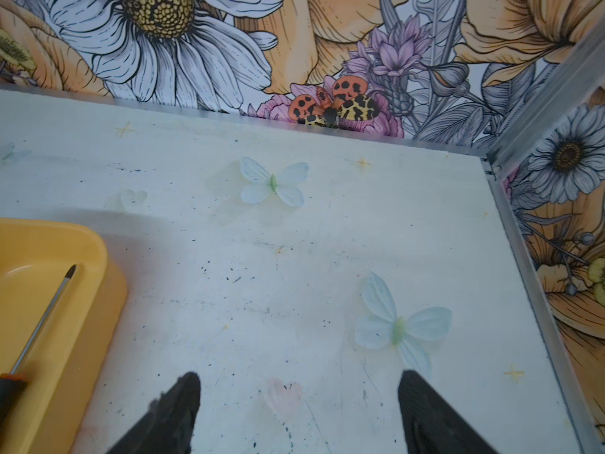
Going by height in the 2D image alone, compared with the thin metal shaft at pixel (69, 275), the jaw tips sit lower.
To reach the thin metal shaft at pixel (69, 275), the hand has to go left.
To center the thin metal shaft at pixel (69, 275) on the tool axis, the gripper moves 24.8 cm to the left and 7.1 cm down.
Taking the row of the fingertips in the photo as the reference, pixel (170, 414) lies below it.
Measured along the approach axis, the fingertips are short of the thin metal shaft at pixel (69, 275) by 16.8 cm.
